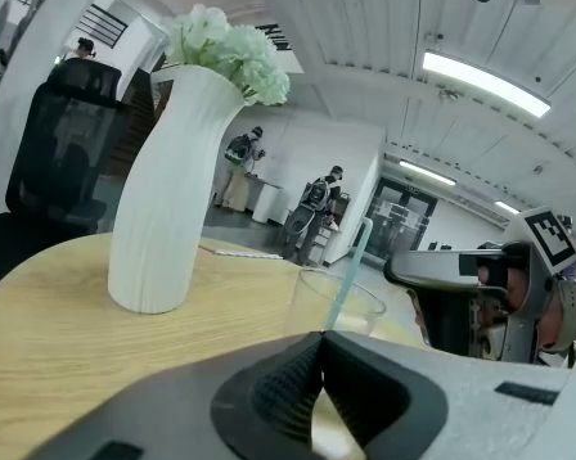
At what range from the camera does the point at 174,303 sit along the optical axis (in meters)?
0.191

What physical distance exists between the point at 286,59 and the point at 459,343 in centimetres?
370.8

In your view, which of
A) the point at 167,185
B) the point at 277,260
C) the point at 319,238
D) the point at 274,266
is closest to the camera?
the point at 167,185

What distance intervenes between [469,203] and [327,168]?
4.232 metres

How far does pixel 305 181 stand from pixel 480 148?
3145 millimetres

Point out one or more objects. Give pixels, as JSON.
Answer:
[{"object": "cup", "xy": [342, 298]}]

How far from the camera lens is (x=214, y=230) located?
2.260 m

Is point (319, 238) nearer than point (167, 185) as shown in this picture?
No

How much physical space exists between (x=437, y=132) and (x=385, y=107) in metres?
0.997

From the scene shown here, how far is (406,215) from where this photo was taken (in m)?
4.761

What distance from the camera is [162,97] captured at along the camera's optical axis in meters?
4.074

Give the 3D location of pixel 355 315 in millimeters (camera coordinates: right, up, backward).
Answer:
(50, -66, -135)

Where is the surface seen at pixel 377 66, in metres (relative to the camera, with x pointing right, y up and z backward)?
(1.062, 2.134, -1.895)

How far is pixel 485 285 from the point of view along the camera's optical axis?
0.365ft

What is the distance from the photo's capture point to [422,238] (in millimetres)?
4574

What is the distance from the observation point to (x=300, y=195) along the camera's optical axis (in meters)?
3.662

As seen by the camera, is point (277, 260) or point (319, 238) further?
point (319, 238)

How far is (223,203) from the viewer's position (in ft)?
12.686
